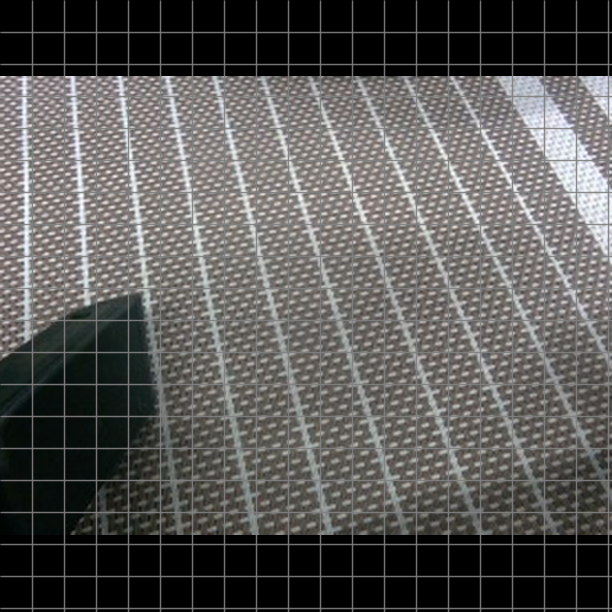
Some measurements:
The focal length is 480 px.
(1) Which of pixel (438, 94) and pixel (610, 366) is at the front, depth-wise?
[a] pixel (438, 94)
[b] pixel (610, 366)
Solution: b
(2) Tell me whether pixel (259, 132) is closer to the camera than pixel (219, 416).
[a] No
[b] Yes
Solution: a
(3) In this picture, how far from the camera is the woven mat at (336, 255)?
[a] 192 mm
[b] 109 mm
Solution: b
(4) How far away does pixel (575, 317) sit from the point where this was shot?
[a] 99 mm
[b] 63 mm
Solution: a
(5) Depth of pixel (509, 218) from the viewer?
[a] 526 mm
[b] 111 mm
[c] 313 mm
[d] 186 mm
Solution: b
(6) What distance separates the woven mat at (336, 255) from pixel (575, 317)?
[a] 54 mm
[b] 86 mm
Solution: a
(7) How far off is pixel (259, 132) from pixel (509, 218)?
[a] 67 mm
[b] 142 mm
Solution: a
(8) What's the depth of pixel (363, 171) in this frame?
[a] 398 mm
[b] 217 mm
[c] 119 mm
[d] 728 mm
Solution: c
